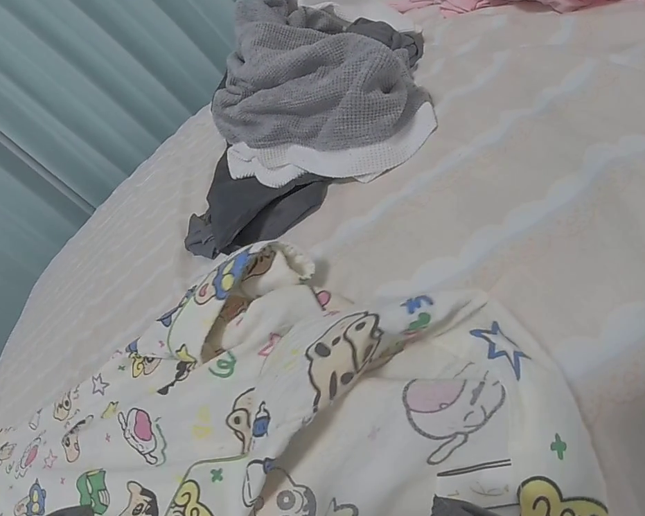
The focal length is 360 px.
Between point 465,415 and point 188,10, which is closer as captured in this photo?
point 465,415

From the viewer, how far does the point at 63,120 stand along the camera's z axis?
1154 mm

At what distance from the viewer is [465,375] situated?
0.14m

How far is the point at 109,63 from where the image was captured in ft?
3.69

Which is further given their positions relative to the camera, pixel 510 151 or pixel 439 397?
pixel 510 151

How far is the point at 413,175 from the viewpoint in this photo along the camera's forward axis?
0.26 m

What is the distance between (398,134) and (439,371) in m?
0.19

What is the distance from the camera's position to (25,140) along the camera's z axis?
3.674ft

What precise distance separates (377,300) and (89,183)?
1524 mm

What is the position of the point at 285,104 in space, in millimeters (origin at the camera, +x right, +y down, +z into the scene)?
(-29, -135, 310)

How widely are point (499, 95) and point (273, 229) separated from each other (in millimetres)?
210

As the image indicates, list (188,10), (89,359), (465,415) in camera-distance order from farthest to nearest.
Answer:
(188,10)
(89,359)
(465,415)

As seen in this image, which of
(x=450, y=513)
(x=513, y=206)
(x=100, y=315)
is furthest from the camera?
(x=100, y=315)

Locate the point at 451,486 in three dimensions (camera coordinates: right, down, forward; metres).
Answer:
(0.051, 0.081, 0.114)

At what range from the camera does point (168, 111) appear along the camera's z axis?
1.30 metres

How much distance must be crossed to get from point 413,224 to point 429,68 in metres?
0.23

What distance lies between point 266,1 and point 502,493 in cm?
50.0

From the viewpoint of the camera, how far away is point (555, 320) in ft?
0.47

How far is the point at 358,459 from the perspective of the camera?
0.415ft

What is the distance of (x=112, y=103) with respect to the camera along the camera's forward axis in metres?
1.20

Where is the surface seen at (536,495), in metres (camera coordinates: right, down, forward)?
(0.078, 0.076, 0.099)

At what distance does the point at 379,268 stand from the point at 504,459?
127mm

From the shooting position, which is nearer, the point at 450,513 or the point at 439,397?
the point at 450,513
